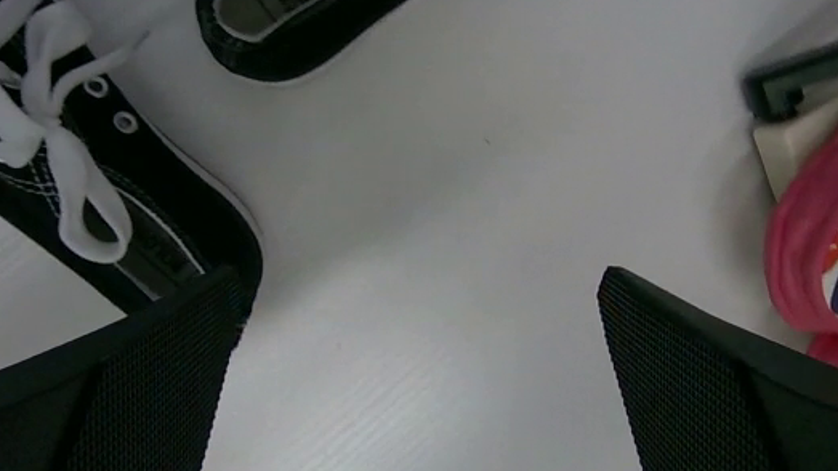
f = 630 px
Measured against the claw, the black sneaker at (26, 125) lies left.
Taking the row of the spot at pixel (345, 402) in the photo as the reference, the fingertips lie above it.
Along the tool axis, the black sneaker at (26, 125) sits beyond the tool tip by 55 millimeters.
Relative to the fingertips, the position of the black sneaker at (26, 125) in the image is higher.
